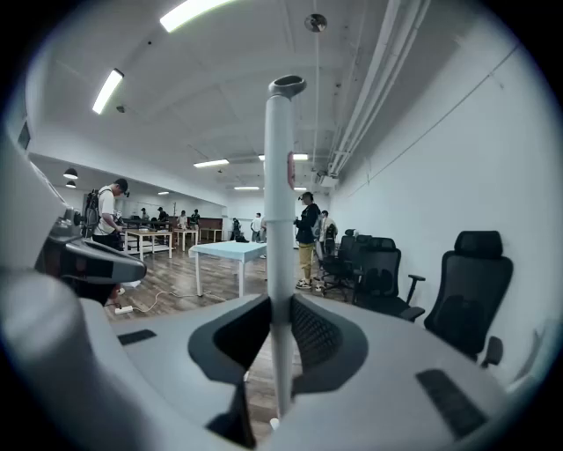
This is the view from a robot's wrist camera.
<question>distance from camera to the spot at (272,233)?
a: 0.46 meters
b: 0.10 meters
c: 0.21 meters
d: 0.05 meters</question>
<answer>b</answer>
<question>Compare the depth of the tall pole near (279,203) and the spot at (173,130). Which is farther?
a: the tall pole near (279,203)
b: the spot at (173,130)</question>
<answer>b</answer>
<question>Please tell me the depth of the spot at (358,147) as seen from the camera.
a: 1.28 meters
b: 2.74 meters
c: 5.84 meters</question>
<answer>b</answer>
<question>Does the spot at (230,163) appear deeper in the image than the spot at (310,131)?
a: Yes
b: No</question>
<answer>a</answer>
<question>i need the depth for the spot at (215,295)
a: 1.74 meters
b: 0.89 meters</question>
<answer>a</answer>
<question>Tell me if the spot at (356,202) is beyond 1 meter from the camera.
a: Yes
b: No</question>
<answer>a</answer>
